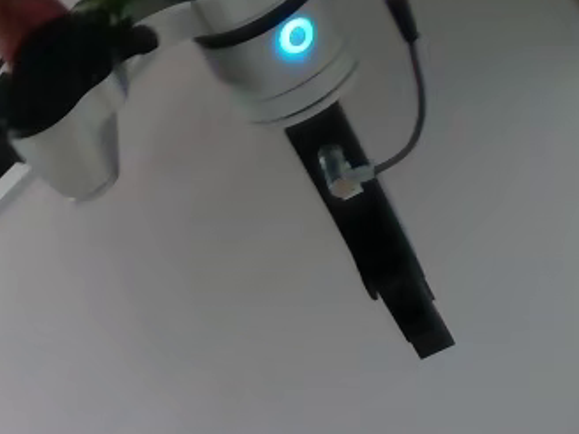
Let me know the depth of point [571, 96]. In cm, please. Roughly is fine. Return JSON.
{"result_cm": 59}
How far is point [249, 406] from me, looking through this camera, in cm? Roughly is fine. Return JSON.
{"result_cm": 63}
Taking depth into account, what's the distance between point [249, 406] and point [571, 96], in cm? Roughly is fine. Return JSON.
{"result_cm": 25}
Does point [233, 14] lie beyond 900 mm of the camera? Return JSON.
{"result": false}
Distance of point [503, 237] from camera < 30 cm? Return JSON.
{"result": false}
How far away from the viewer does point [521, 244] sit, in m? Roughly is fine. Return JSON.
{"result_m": 0.57}
